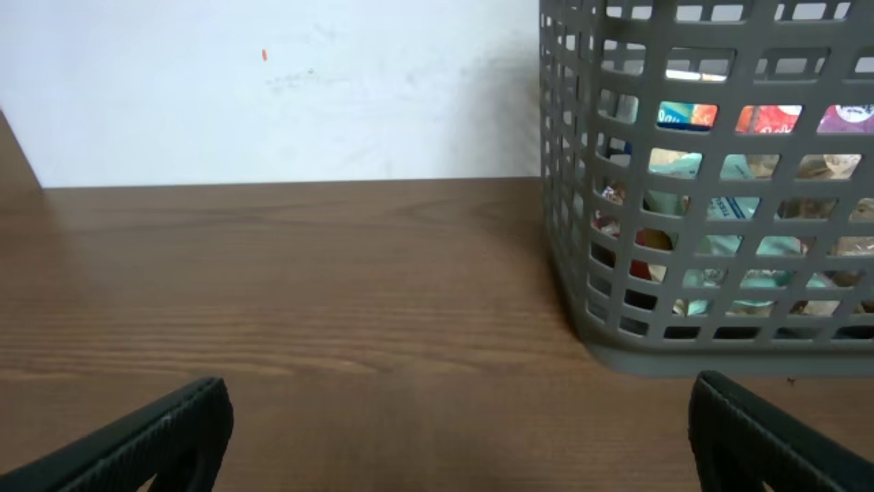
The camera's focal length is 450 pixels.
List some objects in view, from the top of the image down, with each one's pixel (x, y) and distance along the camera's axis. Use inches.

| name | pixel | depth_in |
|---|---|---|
| colorful snack package | [764, 119] | 7.8 |
| gray plastic basket | [701, 208] | 8.6 |

